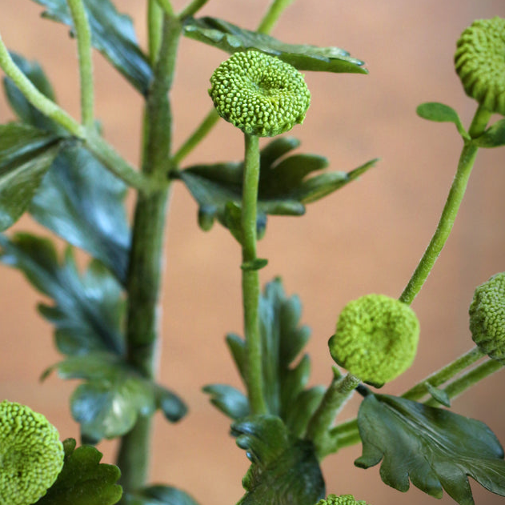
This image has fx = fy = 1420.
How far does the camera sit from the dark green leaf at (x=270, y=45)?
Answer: 7.0 inches
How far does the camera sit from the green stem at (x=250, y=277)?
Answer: 7.0 inches
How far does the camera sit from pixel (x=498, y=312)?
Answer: 6.4 inches
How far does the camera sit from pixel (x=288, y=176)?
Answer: 7.6 inches
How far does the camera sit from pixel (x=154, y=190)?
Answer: 8.2 inches
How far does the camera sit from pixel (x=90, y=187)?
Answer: 9.1 inches
